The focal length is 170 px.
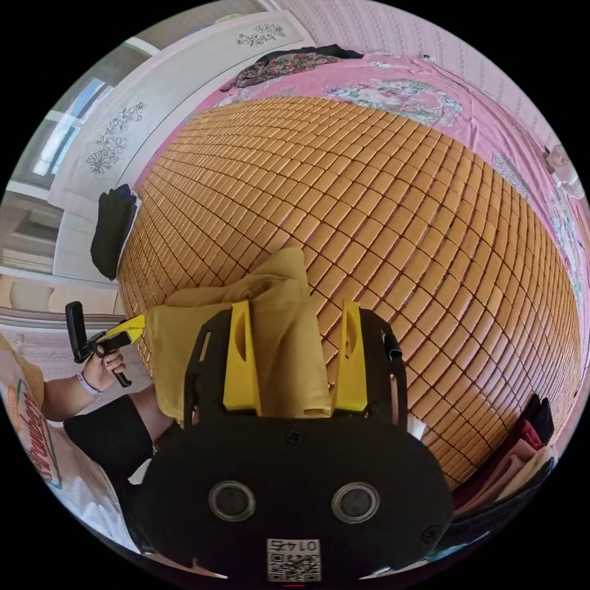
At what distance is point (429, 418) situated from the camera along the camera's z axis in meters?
0.152

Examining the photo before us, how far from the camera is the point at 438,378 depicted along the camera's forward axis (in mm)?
157

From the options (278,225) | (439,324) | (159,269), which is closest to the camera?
(439,324)

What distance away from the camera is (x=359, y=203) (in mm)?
205

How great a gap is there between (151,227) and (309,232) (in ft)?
1.606

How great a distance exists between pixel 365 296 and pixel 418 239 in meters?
0.104

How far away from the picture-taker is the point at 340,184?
21.6 cm

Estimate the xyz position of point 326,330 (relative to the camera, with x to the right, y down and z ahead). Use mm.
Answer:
(37, 36, 207)

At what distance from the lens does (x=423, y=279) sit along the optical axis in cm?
17.4

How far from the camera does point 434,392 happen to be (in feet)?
0.512

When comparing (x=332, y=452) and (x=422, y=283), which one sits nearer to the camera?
(x=332, y=452)

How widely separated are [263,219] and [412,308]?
9.57 inches

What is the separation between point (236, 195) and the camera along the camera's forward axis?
0.272 m

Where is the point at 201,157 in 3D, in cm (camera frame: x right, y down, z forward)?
(-26.9, -40.7, 34.3)

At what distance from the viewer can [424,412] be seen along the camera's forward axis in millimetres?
156

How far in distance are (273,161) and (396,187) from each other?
0.717 feet

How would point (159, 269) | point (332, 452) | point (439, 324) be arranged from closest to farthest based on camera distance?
point (332, 452) < point (439, 324) < point (159, 269)

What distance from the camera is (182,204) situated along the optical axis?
0.331m

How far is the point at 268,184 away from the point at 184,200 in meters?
0.244

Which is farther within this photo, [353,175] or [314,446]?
[353,175]

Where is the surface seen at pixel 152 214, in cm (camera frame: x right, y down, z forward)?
(-45.7, -27.4, 39.2)

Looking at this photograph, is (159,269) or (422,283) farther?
(159,269)

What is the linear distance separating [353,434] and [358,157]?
33.2cm
